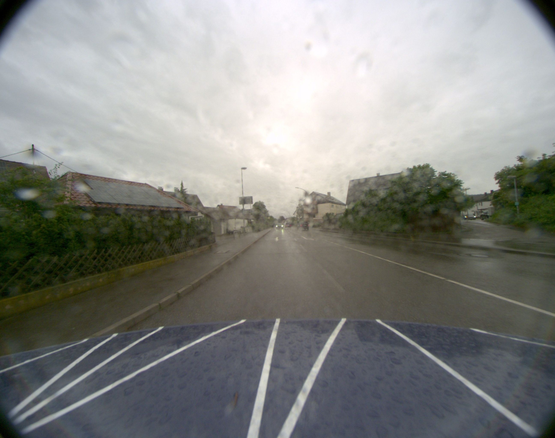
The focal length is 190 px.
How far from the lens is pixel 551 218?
38.0 feet

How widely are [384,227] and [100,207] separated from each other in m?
20.8

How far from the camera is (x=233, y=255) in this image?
9266 millimetres

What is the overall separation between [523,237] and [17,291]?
20.1 meters

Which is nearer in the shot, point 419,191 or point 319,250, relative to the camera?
point 319,250

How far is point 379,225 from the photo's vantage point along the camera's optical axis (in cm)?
1860

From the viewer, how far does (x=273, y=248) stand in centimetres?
1208

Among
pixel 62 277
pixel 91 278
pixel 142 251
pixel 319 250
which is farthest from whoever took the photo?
pixel 319 250

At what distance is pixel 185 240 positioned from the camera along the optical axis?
863cm

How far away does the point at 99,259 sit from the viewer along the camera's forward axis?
4.74 metres

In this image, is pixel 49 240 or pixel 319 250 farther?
pixel 319 250

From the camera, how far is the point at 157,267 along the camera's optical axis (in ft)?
21.1

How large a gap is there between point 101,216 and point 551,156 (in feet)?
100

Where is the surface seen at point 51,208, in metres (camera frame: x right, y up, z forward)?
(-7.96, 0.43, 6.84)

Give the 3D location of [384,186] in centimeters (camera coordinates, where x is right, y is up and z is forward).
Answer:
(1651, 536, 3042)

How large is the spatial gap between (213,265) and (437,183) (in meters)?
16.8

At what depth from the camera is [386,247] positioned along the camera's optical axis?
17.9m

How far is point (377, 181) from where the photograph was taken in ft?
110

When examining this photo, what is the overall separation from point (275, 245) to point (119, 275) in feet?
30.4

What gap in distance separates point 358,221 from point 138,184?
859 inches

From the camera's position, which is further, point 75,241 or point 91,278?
point 91,278

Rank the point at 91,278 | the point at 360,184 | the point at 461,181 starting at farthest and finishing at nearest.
the point at 360,184, the point at 461,181, the point at 91,278

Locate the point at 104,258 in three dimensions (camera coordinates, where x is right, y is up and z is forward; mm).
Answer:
(-4318, -914, 4837)
